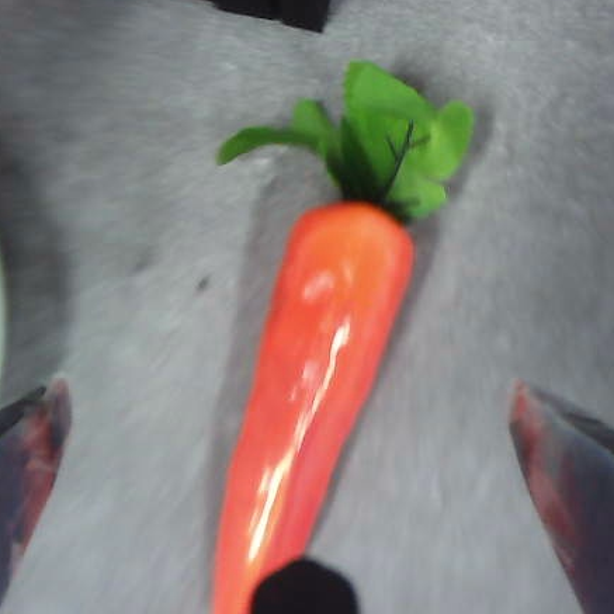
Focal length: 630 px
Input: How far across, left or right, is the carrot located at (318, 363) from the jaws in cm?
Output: Something like 0.7 centimeters right.
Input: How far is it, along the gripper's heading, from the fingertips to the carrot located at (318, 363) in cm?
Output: The carrot located at (318, 363) is 4.6 centimeters ahead.
